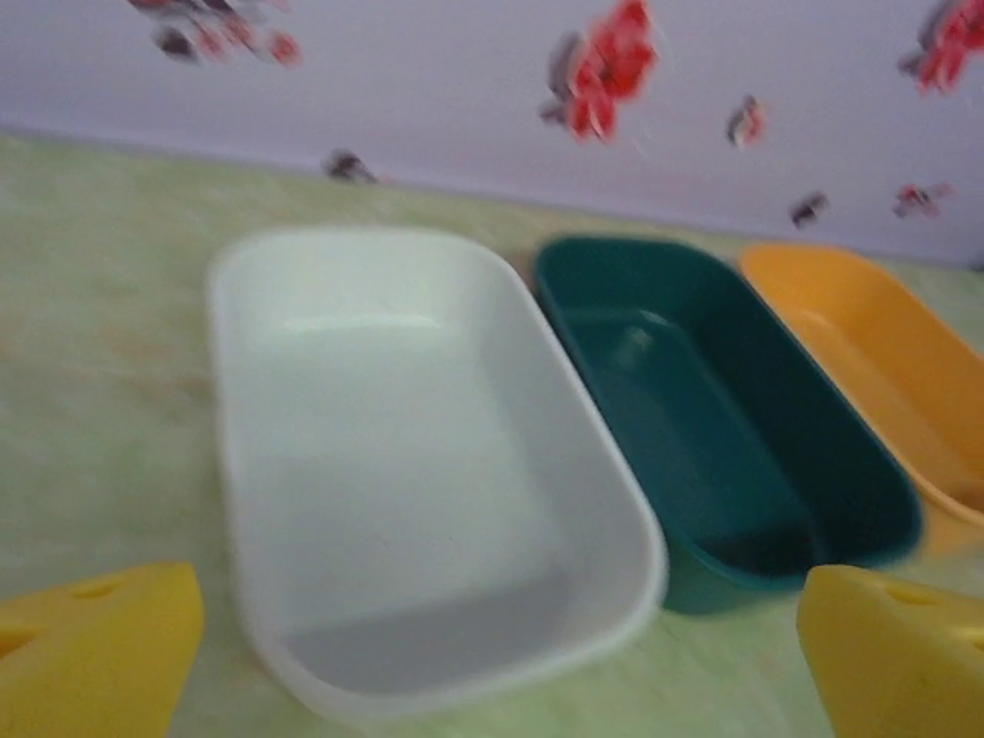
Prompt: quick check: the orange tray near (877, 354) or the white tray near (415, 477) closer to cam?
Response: The white tray sits closer.

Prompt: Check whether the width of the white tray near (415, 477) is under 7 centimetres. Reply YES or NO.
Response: NO.

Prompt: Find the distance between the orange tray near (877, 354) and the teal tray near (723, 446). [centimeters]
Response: The distance is about 20 centimetres.

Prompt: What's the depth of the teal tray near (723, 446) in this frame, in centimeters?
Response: 39 centimetres or so.

